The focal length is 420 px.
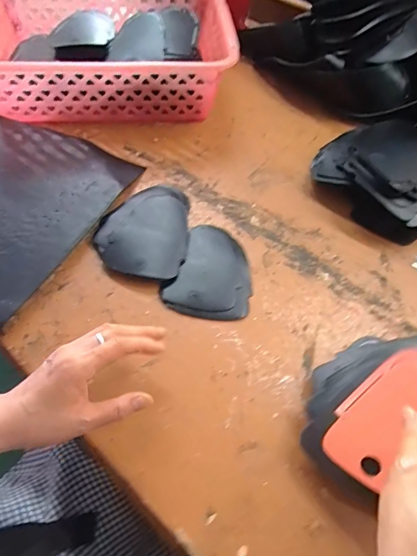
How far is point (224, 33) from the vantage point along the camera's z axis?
0.69m

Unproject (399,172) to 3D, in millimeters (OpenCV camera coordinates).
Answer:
(255, -141, 561)

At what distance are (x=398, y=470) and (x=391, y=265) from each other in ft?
1.04

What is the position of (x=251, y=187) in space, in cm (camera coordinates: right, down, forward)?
(6.4, -13.5, 63.2)

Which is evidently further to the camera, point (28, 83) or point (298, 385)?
point (28, 83)

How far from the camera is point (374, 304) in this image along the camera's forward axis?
52.2 centimetres

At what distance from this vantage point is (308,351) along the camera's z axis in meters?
0.48

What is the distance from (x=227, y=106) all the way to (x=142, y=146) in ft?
0.59

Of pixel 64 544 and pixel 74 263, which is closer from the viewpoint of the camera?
pixel 64 544

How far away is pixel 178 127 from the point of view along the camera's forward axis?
0.71 meters

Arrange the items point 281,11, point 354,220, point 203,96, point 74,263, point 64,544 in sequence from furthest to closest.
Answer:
point 281,11
point 203,96
point 354,220
point 74,263
point 64,544

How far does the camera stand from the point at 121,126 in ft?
2.31

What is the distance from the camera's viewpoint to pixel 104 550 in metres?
0.46

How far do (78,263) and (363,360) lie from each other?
356 mm

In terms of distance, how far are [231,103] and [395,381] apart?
55.8cm

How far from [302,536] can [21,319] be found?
14.39 inches

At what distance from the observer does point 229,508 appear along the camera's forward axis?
38.5 cm

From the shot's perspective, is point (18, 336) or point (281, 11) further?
point (281, 11)

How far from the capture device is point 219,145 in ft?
2.26

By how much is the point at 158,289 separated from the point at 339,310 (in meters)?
0.22

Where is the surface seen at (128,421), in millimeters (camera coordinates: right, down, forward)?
(-80, 144, 420)

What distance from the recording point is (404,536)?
0.883 ft

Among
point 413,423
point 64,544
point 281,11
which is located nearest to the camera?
point 413,423
